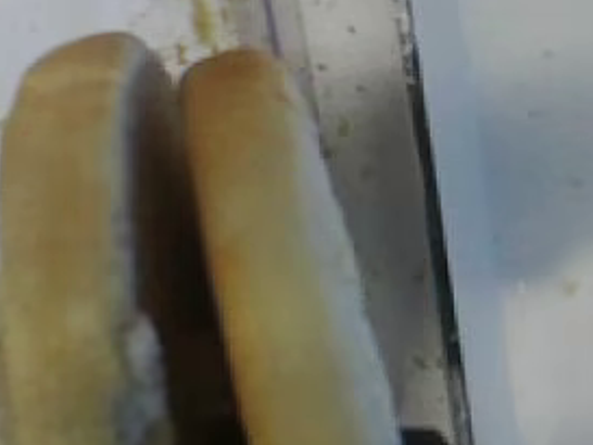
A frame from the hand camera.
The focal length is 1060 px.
(1) How far from the camera would you say the spot at pixel (x=266, y=378) is?
Solution: around 10.0 cm
(2) Quick one: how much further out is the spot at pixel (x=402, y=402) than the spot at pixel (x=140, y=309)?
Solution: around 8.8 cm
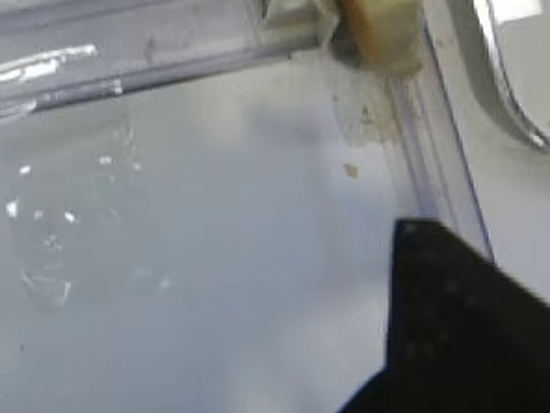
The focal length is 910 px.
(3) How far from the camera would you say the spot at pixel (x=430, y=337) is?
Solution: around 10.8 cm
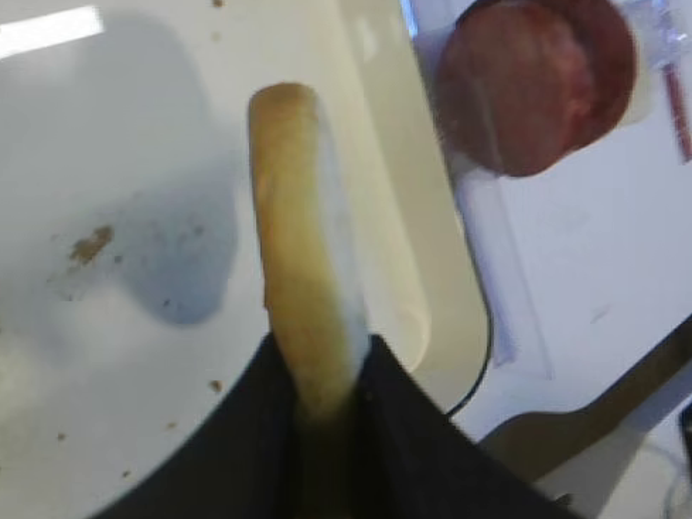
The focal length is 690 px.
(4) How far from the camera would you say the spot at pixel (x=346, y=44) is?
Solution: around 25.4 cm
